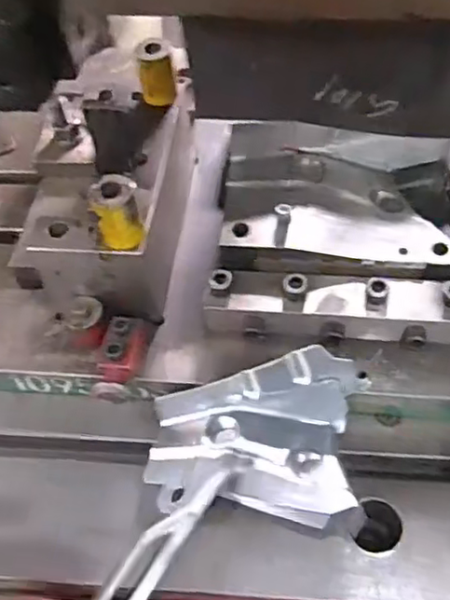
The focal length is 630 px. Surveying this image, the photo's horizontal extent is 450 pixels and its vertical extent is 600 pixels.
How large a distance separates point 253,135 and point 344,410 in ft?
1.00

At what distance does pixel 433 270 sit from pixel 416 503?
9.05 inches

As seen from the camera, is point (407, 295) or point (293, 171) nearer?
point (407, 295)

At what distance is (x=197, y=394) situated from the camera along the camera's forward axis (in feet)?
1.95

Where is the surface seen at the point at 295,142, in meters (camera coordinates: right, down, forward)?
(0.076, -0.166, 0.677)

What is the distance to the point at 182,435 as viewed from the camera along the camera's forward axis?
60.4 centimetres

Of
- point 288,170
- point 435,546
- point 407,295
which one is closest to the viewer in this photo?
point 435,546

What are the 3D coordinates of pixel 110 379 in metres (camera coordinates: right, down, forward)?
(-0.109, 0.077, 0.607)

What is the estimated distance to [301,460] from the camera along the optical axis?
0.55 m

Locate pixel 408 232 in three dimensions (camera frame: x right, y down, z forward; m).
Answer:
(0.189, -0.069, 0.642)

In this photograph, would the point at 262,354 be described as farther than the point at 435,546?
Yes

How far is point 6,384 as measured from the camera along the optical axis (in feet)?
2.16

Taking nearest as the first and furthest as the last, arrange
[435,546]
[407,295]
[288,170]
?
[435,546] < [407,295] < [288,170]

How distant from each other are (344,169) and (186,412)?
0.32 m

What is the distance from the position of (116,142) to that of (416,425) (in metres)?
0.46

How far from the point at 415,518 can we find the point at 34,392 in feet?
1.31

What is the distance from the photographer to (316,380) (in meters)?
0.58

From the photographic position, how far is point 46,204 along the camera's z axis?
0.78 m

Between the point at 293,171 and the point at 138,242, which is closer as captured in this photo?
the point at 138,242

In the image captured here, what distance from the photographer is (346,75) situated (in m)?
0.45

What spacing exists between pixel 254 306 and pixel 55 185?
12.73 inches

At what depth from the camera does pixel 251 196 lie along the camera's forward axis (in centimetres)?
65.8

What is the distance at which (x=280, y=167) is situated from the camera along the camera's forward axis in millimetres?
657
